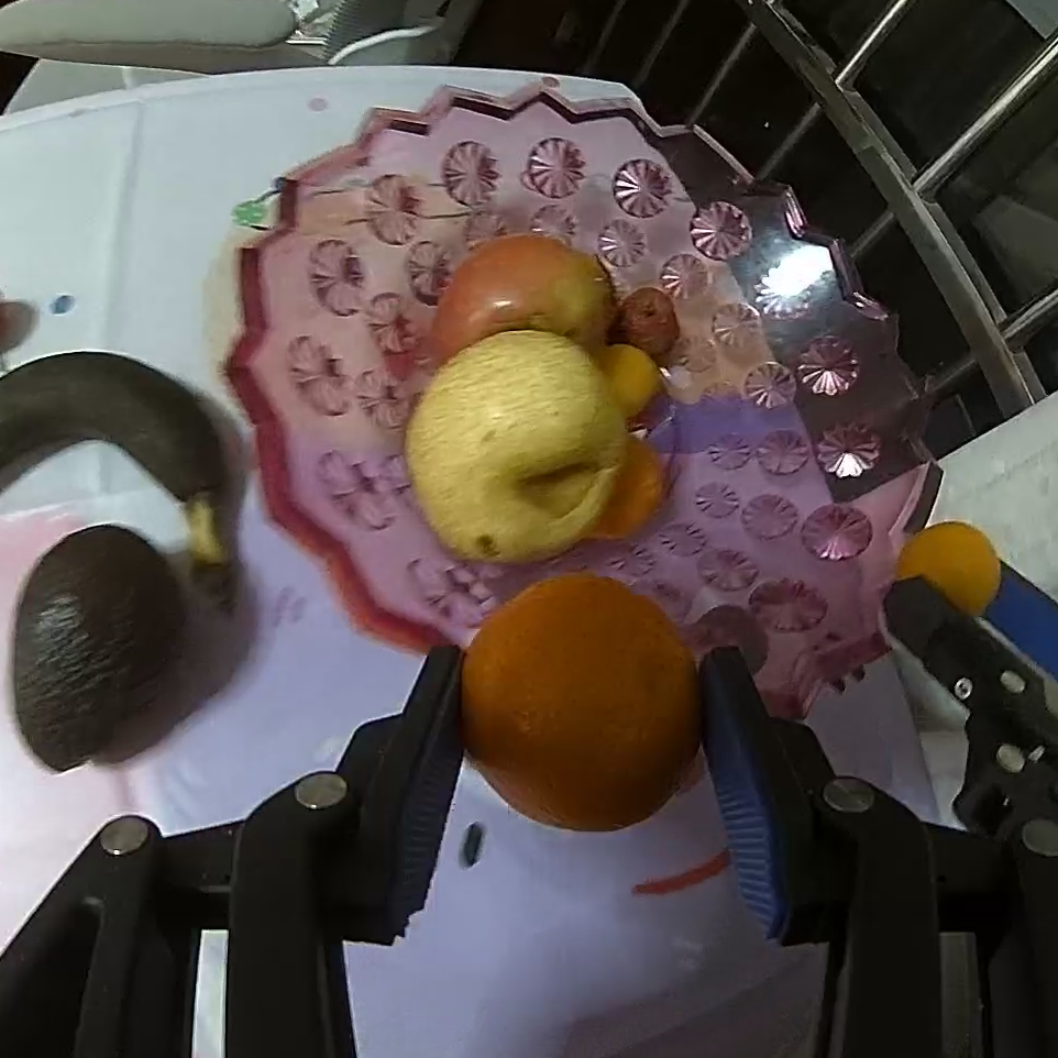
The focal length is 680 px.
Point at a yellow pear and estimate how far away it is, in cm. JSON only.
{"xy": [514, 431], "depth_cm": 17.9}
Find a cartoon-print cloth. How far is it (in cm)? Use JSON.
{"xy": [581, 998], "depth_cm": 19.7}
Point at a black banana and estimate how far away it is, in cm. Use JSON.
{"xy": [56, 401], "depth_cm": 18.9}
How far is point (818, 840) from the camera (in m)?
0.070
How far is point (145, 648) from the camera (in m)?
0.163
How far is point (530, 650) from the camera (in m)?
0.103
